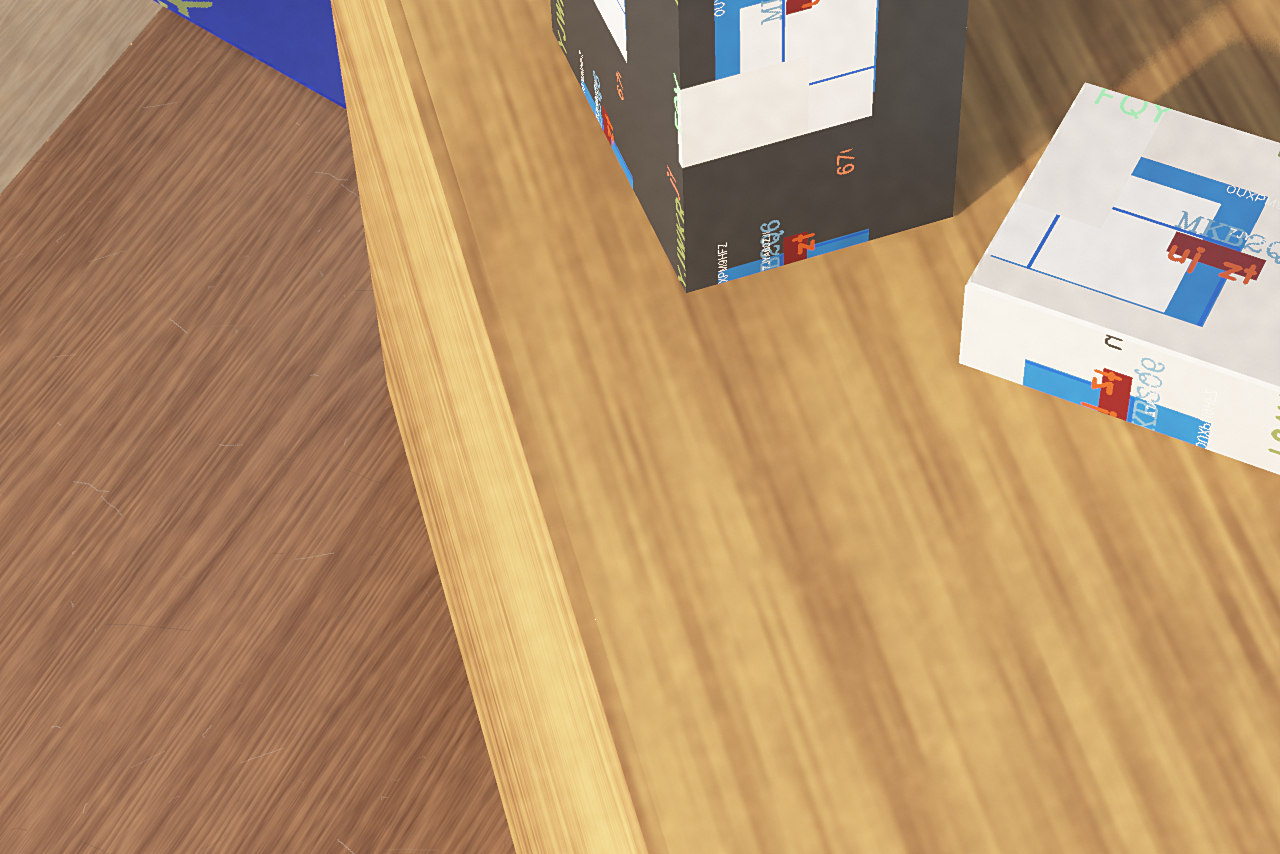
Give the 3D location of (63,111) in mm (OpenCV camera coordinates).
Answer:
(-352, -193, 1783)

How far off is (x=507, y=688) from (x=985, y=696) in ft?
0.841

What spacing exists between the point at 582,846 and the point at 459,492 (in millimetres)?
165

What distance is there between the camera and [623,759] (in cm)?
58.9

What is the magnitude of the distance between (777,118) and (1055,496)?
0.102 metres

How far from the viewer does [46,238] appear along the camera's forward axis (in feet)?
3.679

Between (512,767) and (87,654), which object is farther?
(87,654)

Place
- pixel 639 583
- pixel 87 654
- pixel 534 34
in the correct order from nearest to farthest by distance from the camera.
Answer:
pixel 639 583 < pixel 534 34 < pixel 87 654

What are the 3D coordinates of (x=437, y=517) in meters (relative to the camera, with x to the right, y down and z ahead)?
(-0.066, 0.030, 0.958)

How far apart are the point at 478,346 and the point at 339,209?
1.465 ft

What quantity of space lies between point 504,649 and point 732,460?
18.8 cm

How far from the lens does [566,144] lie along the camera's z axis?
703 millimetres

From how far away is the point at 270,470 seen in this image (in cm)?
104.4

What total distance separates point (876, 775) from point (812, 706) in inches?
0.82

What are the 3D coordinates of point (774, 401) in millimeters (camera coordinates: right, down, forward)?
(30, -6, 649)

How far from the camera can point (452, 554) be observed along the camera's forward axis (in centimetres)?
92.7

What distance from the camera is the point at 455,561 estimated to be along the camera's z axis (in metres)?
0.921

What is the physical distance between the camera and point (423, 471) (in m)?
0.977

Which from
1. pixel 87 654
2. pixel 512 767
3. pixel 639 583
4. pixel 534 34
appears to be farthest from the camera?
pixel 87 654

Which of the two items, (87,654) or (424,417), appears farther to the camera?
(87,654)

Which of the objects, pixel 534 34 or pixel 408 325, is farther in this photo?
pixel 408 325

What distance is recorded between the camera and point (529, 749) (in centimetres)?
79.9

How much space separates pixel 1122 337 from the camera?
0.623 metres
